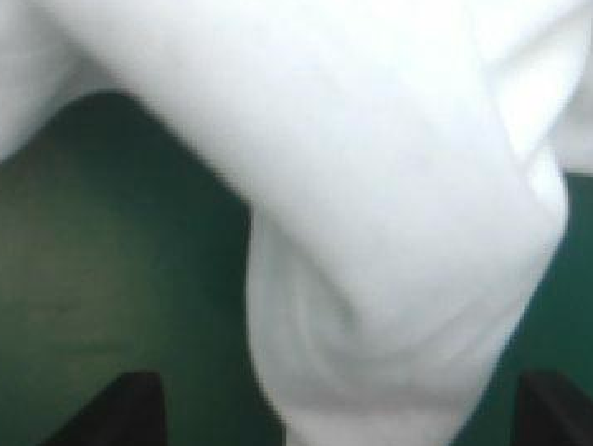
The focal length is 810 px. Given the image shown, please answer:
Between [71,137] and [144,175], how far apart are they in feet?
0.045

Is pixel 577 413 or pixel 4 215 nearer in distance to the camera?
pixel 577 413

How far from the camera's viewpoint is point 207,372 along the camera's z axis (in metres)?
0.157

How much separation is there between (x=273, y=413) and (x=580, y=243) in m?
0.067

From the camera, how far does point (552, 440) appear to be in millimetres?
100

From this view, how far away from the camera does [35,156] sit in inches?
5.70

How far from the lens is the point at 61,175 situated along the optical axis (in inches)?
5.74

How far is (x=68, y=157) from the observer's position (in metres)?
0.145

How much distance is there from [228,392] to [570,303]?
67 mm

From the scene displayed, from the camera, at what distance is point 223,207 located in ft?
0.482

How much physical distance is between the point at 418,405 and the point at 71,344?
0.223 feet

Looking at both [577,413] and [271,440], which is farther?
[271,440]

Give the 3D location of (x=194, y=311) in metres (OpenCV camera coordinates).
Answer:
(-0.019, 0.016, 0.153)

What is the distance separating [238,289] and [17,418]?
0.049 m

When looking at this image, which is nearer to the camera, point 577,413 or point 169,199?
point 577,413

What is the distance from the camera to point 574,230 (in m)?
0.149

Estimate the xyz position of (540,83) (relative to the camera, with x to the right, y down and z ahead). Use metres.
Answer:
(0.037, -0.021, 0.120)

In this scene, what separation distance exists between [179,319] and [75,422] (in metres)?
0.053

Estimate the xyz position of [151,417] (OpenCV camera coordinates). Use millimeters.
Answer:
(-19, 26, 111)

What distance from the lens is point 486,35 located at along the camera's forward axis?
0.368 ft

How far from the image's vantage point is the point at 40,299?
15.3cm
